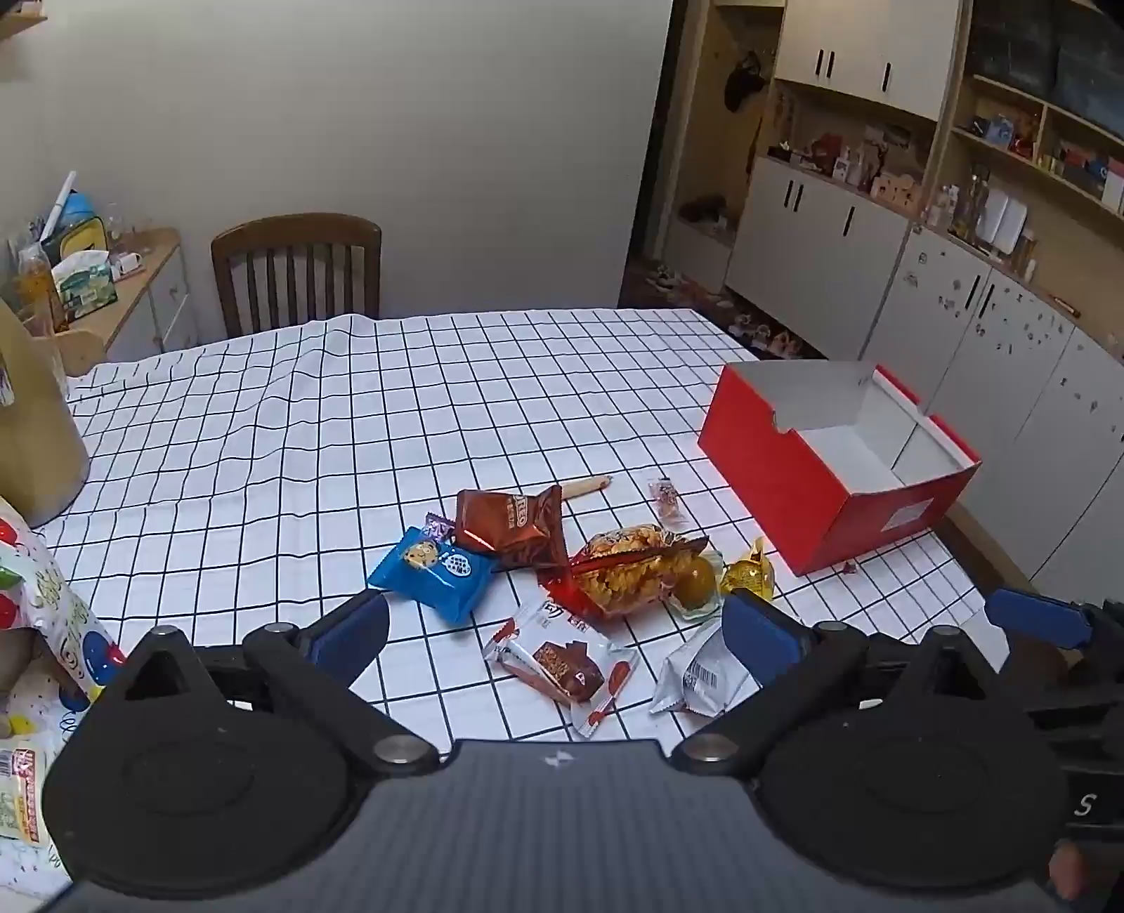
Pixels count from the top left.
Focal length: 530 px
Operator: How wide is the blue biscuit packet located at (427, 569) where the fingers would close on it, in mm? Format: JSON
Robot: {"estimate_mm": 49}
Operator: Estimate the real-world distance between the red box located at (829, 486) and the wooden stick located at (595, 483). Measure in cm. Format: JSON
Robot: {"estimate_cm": 21.3}
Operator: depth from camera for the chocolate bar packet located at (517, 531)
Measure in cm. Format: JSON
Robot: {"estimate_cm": 39.0}
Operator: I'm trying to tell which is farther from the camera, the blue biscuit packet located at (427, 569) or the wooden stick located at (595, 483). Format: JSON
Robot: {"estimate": "wooden stick"}
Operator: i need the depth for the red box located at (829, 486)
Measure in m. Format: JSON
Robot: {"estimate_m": 0.394}
